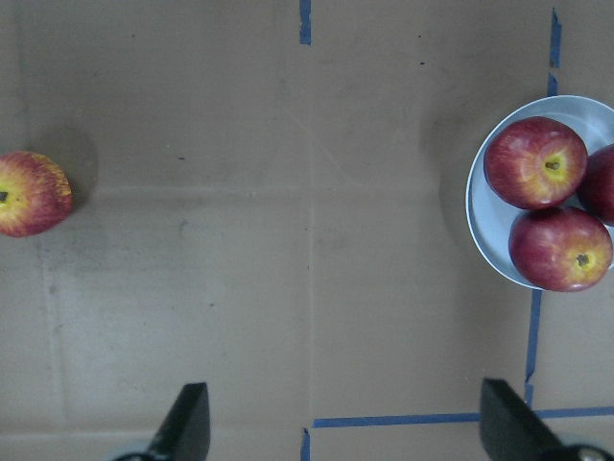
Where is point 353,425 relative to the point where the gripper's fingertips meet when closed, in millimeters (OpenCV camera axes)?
(35, 145, 304)

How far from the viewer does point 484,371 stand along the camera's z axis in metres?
0.465

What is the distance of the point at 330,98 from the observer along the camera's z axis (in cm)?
40.8

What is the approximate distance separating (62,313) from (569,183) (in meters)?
0.467

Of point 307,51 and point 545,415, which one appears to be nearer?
point 307,51

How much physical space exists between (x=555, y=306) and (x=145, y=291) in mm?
413

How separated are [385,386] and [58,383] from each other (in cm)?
32.5

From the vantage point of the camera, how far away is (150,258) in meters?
0.421

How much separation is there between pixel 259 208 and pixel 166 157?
0.097m

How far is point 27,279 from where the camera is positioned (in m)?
0.416

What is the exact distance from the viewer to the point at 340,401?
1.505 ft

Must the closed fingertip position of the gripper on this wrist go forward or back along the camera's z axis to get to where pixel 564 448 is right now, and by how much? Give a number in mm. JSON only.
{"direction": "back", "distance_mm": 52}

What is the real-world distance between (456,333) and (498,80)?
25.0cm

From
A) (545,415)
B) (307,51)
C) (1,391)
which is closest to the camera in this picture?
(307,51)

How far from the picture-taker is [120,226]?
41.4 cm

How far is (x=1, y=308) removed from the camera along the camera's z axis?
418mm

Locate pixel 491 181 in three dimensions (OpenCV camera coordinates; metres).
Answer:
(0.161, -0.044, 0.390)

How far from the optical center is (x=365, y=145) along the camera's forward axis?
417mm

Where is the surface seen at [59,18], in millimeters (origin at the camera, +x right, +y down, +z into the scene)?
(-214, -183, 381)

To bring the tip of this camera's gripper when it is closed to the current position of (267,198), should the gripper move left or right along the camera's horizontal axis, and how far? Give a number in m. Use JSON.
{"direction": "left", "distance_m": 0.051}

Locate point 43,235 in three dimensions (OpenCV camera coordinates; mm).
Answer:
(-245, 3, 411)

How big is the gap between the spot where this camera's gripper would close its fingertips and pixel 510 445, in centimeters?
5.8

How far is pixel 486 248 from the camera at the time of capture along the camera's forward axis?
42.8 cm

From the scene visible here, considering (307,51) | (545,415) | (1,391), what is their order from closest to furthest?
(307,51), (1,391), (545,415)

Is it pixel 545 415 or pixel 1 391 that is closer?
pixel 1 391

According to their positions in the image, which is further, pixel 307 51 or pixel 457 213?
pixel 457 213

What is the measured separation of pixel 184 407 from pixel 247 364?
0.329 m
